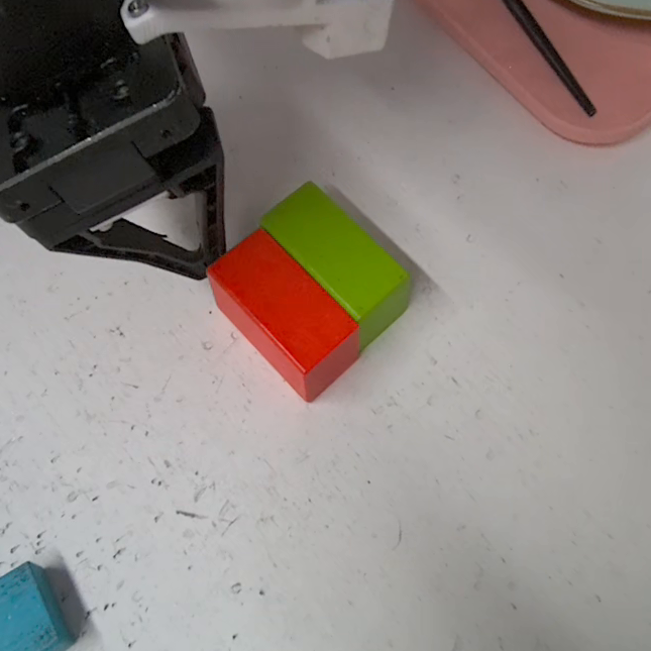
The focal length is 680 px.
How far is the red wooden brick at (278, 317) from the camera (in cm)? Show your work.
Physical span ≈ 3.4 cm
Edge pixels: (251, 343), (316, 283)
Apparent span = √((316 − 251)² + (343 − 283)²) = 88 px
Depth = focal length × physical span ÷ apparent span = 680 × 3.4 ÷ 88 = 26.3 cm
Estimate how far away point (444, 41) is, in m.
0.367
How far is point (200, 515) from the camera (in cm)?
25.9
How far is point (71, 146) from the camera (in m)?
0.189
